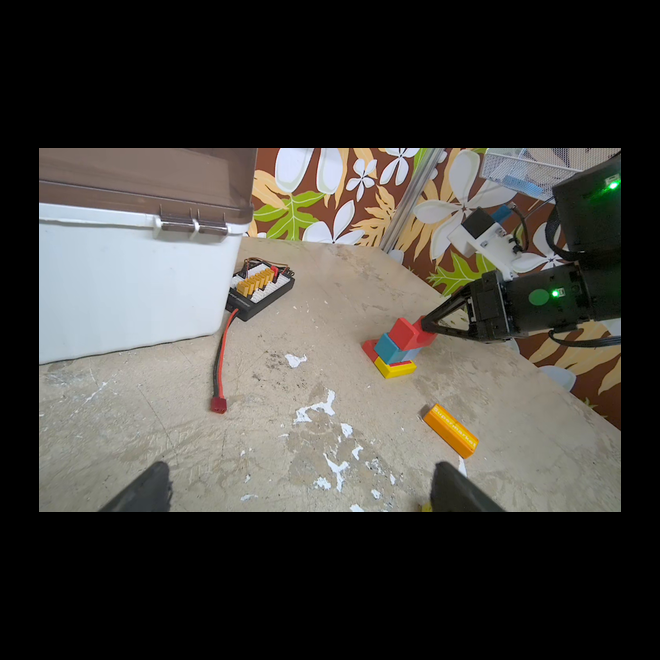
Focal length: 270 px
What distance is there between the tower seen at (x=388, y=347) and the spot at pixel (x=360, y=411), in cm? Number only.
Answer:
9.8
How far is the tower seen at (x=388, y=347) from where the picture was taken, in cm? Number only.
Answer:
37.0
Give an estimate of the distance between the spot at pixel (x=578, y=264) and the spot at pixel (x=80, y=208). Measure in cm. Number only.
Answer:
39.9
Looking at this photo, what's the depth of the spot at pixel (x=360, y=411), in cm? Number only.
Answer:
31.2
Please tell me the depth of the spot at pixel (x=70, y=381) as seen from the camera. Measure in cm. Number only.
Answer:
19.8
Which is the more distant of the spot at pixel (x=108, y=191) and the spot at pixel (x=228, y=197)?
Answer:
spot at pixel (x=228, y=197)
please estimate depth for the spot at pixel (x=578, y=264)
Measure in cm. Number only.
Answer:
27.1
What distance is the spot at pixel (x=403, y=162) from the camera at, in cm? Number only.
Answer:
74.6
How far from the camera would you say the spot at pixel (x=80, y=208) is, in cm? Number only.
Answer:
14.4
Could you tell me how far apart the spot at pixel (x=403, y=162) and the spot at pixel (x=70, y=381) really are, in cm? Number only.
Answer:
83.1
